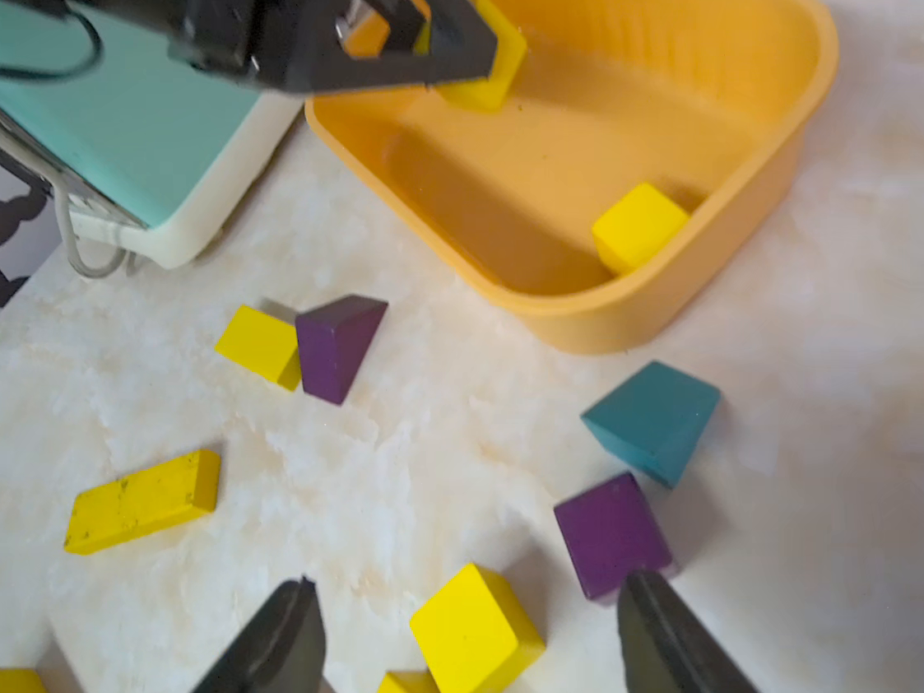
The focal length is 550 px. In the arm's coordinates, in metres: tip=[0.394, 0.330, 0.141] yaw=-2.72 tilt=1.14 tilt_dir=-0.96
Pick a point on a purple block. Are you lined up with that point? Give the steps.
Purple block: at (610, 534)
Going straight down, the gripper lands at: (612, 670)
Error right in the picture ≈ 0.010 m
Error up in the picture ≈ 0.033 m
Picture right, in the arm's axes = (cos(yaw), sin(yaw)) = (cos(-2.72), sin(-2.72)) = (-0.912, -0.409)
Picture up, in the arm's axes = (-sin(yaw), cos(yaw)) = (0.409, -0.912)
Move = error right × picture right + error up × picture up = 0.010 × (-0.912, -0.409) + 0.033 × (0.409, -0.912) = (0.004, -0.034) m
New position = tip + move = (0.394, 0.330) + (0.004, -0.034) = (0.398, 0.296) m
Length of the move = √(0.004² + (-0.034)²) = 0.034 m
Lined up (within 0.02 m)? 0.034 ≥ 0.02, so no
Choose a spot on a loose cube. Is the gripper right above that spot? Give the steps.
Loose cube: at (474, 637)
Going straight down, the gripper lands at: (612, 670)
Error right in the picture ≈ -0.038 m
Error up in the picture ≈ 0.007 m
Picture right, in the arm's axes = (cos(yaw), sin(yaw)) = (cos(-2.72), sin(-2.72)) = (-0.912, -0.409)
Picture up, in the arm's axes = (-sin(yaw), cos(yaw)) = (0.409, -0.912)
Move = error right × picture right + error up × picture up = -0.038 × (-0.912, -0.409) + 0.007 × (0.409, -0.912) = (0.038, 0.009) m
New position = tip + move = (0.394, 0.330) + (0.038, 0.009) = (0.432, 0.339) m
Length of the move = √(0.038² + 0.009²) = 0.039 m
Lined up (within 0.02 m)? 0.039 ≥ 0.02, so no
